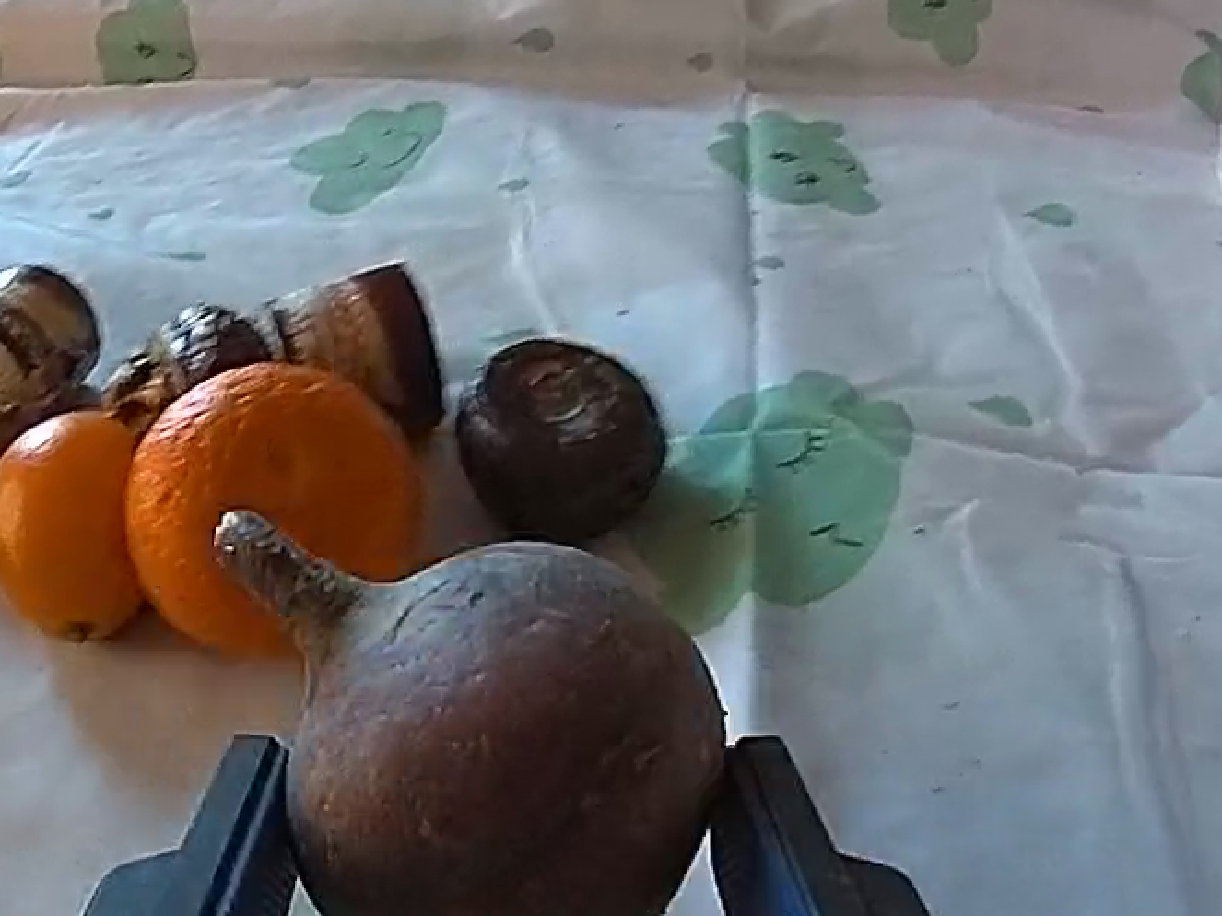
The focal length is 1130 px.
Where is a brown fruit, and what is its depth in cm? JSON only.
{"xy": [509, 727], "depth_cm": 9.6}
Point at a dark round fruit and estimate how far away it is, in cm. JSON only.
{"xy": [561, 435], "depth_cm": 19.0}
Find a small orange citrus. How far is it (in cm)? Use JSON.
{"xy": [284, 443], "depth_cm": 16.7}
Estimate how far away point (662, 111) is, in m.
0.334
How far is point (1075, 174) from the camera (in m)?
0.295
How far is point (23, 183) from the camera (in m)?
0.341
